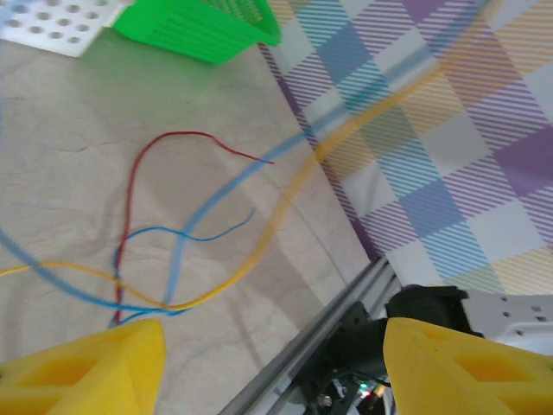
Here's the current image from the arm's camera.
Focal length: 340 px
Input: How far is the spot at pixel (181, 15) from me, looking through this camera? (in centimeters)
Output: around 34.8 cm
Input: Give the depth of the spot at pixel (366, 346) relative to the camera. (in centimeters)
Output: around 37.2 cm
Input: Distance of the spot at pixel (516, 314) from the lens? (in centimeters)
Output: around 32.9 cm
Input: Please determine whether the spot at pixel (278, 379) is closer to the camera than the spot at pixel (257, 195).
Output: yes
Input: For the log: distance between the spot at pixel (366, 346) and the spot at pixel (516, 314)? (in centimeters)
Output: around 15.0 cm
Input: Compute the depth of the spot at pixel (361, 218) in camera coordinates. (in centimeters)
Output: around 70.9 cm
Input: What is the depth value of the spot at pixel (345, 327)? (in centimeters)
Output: around 42.7 cm
